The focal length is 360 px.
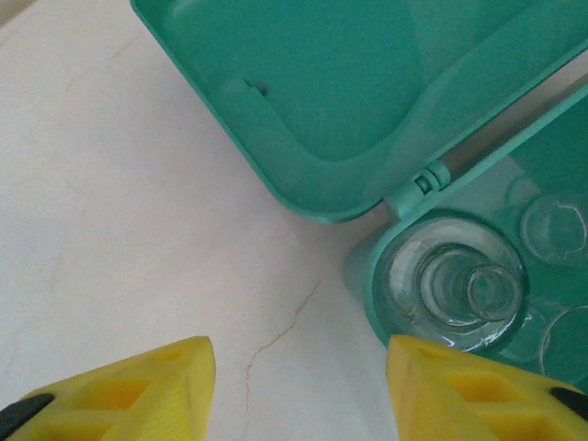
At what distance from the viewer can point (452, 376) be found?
69mm

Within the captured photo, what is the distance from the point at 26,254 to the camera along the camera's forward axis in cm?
23.8

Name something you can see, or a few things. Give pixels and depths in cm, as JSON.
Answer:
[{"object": "flask", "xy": [460, 295], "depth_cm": 14.5}]

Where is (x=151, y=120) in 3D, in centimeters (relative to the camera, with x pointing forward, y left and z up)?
(24.3, 9.7, 6.7)

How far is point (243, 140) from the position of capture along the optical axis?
0.139m

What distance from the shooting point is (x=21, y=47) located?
0.252 meters

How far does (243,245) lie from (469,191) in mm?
147

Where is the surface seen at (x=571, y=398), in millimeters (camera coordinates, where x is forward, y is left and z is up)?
(61, -47, -30)

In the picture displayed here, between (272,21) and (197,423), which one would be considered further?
(272,21)

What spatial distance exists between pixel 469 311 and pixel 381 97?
98mm

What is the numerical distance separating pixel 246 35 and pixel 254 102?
0.039 meters

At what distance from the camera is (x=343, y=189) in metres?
0.126

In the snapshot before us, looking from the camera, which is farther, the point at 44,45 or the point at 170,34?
the point at 44,45

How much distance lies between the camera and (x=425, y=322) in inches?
6.61

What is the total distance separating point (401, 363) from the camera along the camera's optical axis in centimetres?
8.2

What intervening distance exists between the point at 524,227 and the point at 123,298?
258mm

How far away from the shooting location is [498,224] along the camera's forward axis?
0.739ft

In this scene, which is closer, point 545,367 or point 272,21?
point 272,21
